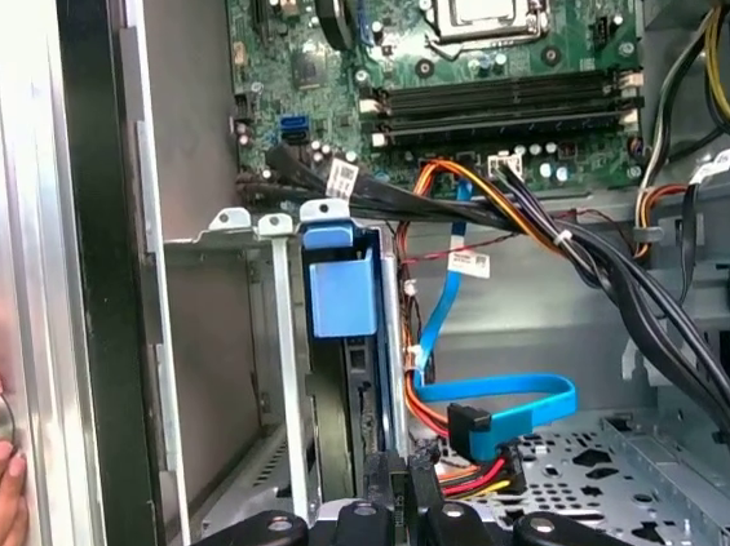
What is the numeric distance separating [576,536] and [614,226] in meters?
0.246

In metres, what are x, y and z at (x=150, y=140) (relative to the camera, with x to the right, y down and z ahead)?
(-0.072, -0.045, 0.173)

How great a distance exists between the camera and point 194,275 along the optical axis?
10.07 inches

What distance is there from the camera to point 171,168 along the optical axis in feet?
0.779

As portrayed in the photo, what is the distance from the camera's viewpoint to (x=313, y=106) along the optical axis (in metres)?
0.317

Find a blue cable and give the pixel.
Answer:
[499, 385]

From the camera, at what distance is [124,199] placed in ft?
0.552

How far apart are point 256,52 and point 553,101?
7.21 inches

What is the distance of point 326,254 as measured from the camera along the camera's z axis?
18.2 cm

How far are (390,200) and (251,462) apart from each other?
150 millimetres

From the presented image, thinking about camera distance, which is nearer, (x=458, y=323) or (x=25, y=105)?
(x=458, y=323)

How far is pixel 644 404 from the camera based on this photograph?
0.320 meters

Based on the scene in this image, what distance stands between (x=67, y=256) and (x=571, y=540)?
1.193ft

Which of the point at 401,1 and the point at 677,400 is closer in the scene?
the point at 677,400

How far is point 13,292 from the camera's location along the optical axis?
36.3 centimetres

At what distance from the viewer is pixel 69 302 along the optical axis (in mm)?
359

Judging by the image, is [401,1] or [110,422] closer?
[110,422]

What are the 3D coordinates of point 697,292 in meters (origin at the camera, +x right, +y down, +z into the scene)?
(0.203, 0.012, 0.309)
